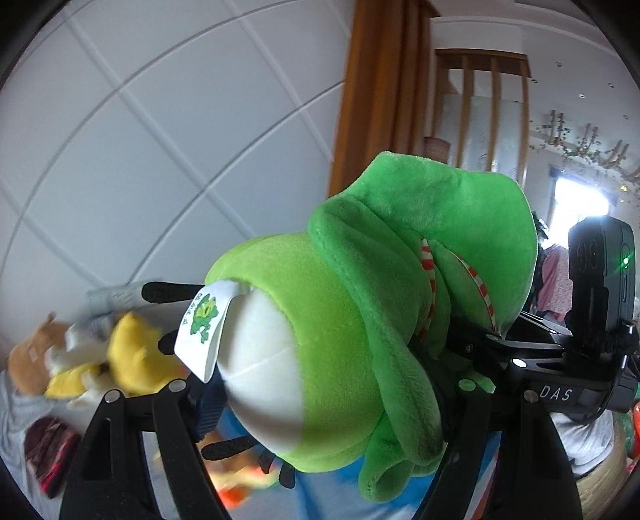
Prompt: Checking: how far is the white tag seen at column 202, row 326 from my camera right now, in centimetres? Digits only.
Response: 8.7

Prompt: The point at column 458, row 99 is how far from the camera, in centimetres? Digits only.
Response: 114.7

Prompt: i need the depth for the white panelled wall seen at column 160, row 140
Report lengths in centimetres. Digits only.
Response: 49.4

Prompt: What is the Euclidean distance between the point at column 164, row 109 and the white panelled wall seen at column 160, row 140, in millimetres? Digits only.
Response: 91

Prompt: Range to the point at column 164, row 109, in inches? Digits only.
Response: 18.0

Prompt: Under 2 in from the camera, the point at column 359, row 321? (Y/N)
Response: N.

